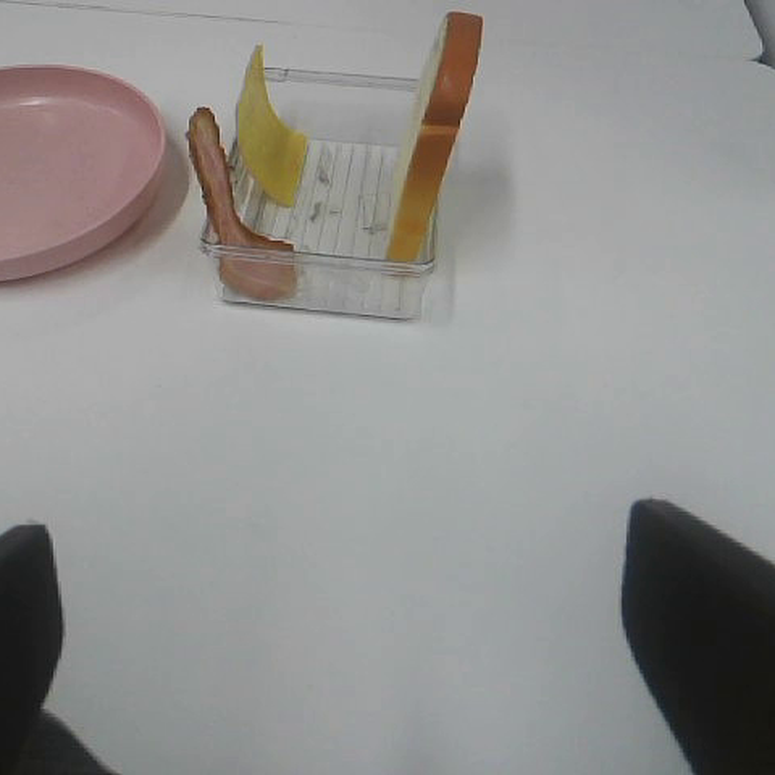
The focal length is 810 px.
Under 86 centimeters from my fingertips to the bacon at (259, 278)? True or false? True
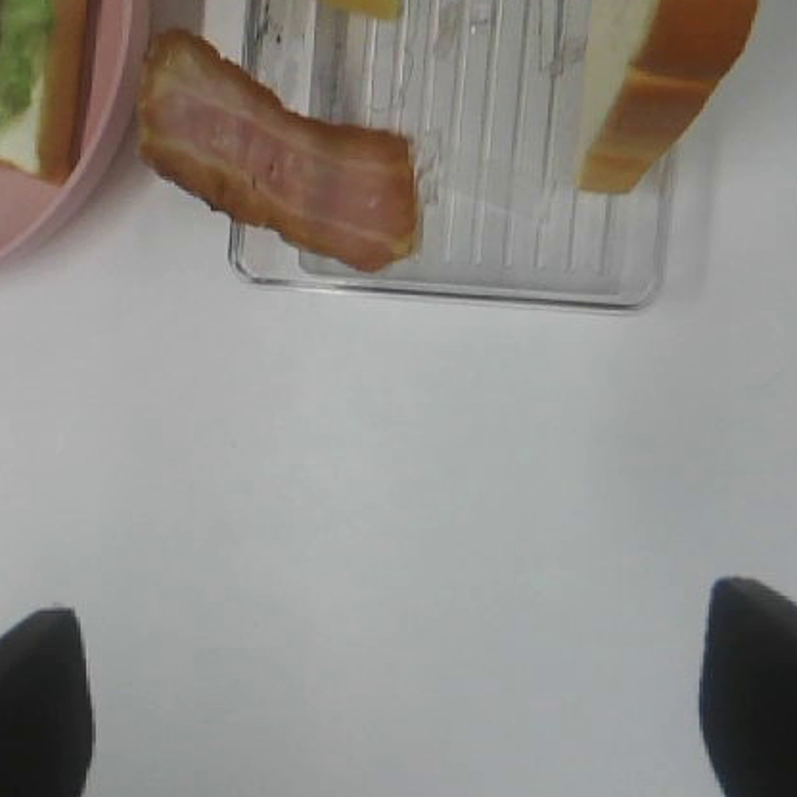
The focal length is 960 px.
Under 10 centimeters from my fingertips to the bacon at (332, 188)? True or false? False
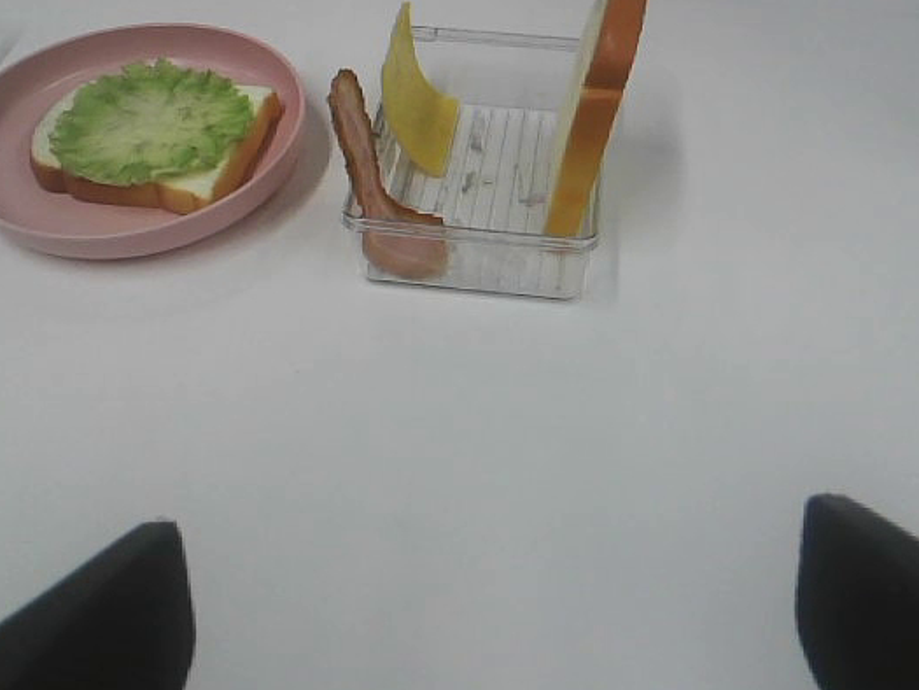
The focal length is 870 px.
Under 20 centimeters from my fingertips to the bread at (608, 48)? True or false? False
